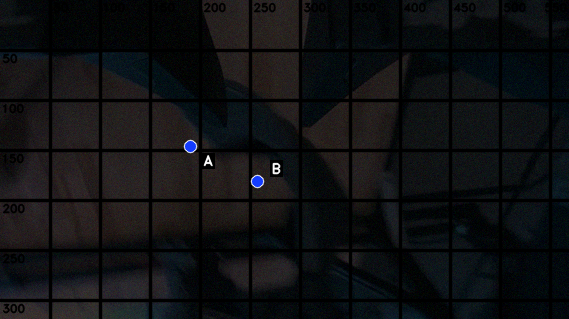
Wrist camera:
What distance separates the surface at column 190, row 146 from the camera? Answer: About 47.5 centimeters.
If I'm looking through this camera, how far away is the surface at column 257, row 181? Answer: About 53.5 centimeters.
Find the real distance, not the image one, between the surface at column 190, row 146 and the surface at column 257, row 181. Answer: About 13.6 centimeters.
